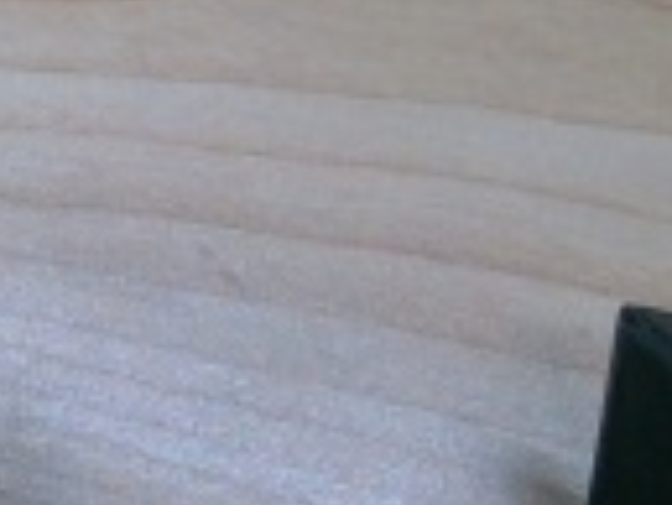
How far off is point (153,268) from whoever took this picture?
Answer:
around 0.123 meters
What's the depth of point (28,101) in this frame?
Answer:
around 0.133 meters
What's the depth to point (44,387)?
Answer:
around 0.114 meters
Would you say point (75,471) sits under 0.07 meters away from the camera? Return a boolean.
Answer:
false
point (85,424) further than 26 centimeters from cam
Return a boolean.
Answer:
false
